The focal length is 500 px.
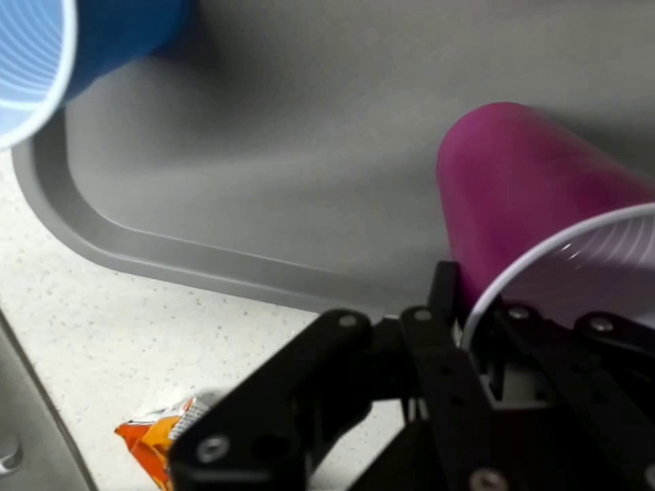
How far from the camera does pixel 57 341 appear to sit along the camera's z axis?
344mm

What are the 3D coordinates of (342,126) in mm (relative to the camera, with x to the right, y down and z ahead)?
(8, -61, 254)

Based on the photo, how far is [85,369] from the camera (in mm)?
353

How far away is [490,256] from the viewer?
13.5 centimetres

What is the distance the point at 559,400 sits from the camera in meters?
0.09

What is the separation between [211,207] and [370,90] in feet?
0.36

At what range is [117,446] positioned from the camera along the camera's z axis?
1.263 ft

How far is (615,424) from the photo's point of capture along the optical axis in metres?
0.08

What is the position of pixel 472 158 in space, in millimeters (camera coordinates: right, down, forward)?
(56, -33, 187)

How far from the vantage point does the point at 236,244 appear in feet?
0.96

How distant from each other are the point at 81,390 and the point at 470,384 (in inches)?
13.52

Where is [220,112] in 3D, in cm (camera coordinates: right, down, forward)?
(-5.5, -6.8, 25.9)

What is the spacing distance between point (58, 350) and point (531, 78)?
0.34 metres

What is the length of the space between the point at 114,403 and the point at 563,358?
34.4 centimetres

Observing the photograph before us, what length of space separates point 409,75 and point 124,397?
289 mm

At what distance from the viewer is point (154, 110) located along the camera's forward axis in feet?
0.86

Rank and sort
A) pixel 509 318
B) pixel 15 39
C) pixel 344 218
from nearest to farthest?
pixel 509 318
pixel 15 39
pixel 344 218

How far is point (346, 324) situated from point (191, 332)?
229 mm

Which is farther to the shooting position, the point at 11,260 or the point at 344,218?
the point at 11,260

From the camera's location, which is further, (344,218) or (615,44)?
(344,218)

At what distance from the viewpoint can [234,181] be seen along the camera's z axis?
275 mm

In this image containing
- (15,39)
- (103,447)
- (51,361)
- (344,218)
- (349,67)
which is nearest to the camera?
(15,39)

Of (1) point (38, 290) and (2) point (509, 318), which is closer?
(2) point (509, 318)
